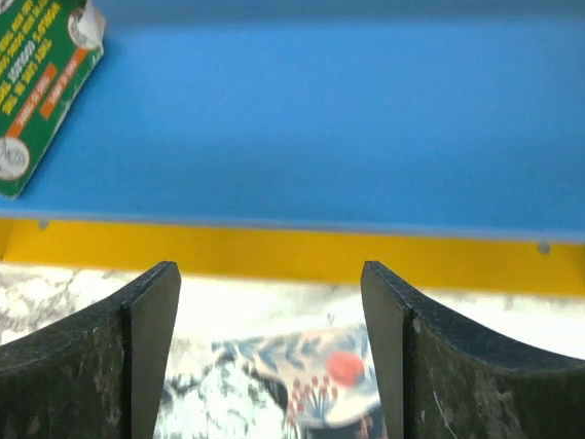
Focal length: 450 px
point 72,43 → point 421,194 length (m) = 0.219
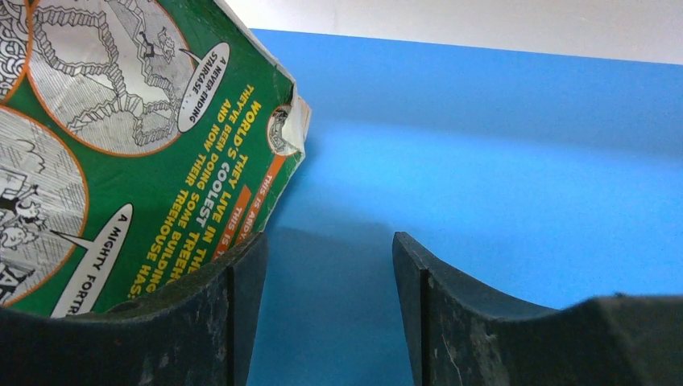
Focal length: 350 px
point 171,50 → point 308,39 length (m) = 0.126
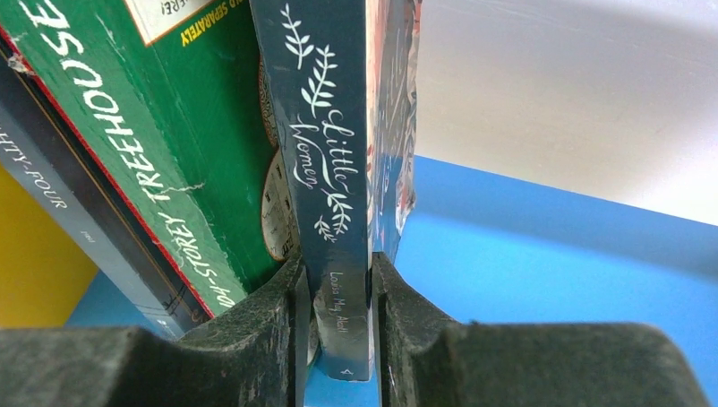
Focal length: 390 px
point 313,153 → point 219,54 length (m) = 0.032
